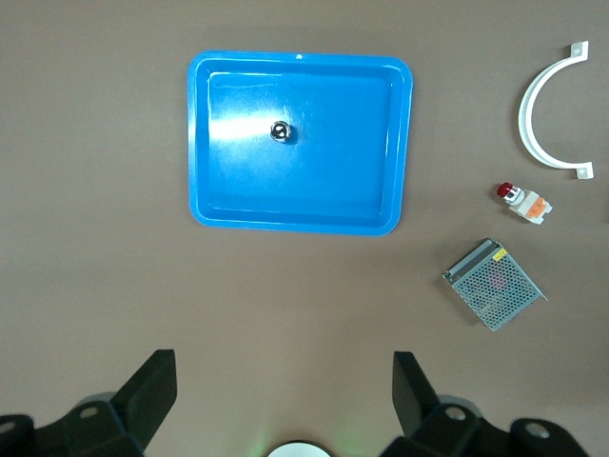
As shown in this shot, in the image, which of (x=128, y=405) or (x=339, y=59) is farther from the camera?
(x=339, y=59)

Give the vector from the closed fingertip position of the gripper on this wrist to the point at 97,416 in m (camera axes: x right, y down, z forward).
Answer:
(-0.049, -0.011, -0.062)

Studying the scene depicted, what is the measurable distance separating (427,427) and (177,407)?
716 mm

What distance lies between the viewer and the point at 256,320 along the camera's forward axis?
0.65m

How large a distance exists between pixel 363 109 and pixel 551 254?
394 mm

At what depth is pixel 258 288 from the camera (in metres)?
0.64

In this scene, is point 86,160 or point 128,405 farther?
point 86,160

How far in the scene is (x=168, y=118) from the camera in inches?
23.13

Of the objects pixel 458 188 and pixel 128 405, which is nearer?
pixel 128 405

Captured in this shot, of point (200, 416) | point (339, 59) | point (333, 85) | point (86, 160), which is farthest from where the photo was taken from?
point (200, 416)

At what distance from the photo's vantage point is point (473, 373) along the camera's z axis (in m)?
0.66

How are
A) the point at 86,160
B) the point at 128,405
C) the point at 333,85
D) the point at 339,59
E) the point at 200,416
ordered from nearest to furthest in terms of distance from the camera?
1. the point at 128,405
2. the point at 339,59
3. the point at 333,85
4. the point at 86,160
5. the point at 200,416

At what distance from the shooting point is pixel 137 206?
0.62 meters

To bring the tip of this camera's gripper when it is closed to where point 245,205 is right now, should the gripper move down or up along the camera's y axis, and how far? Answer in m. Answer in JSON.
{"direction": "up", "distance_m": 0.108}

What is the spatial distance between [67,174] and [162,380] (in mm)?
609

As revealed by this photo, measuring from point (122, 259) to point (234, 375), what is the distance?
0.949 feet

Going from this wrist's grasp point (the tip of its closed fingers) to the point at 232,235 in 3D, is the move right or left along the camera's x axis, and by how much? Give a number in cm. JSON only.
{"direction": "left", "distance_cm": 11.6}

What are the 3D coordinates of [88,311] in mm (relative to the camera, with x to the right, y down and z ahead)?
(-396, 143, 662)

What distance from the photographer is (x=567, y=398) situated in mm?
659

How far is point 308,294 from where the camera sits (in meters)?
0.64

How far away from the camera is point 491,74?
555 mm

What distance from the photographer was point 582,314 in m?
0.63

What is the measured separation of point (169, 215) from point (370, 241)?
1.114ft

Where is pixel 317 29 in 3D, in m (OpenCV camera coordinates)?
(0.015, -0.307, 0.552)

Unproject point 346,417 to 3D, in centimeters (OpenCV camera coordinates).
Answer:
(7.3, 34.5, 68.5)

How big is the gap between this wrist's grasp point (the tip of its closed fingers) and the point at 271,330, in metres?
0.51

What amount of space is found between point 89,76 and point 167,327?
1.434 ft
